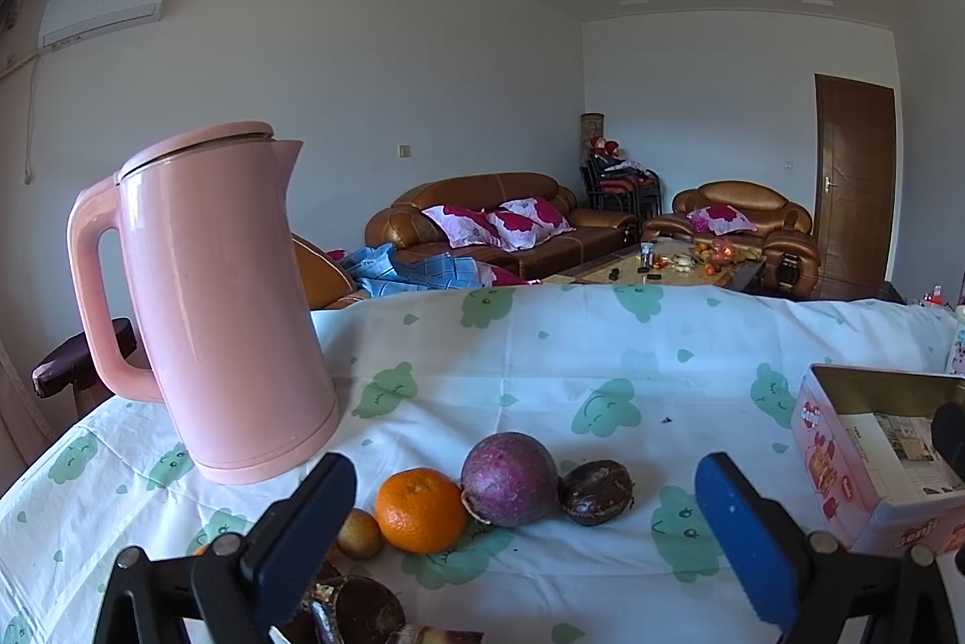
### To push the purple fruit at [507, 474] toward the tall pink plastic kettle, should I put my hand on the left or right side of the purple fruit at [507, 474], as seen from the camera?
right

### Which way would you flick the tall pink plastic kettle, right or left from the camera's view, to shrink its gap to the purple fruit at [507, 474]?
right

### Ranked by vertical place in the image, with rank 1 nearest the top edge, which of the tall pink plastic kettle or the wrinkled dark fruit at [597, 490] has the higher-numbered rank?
the wrinkled dark fruit

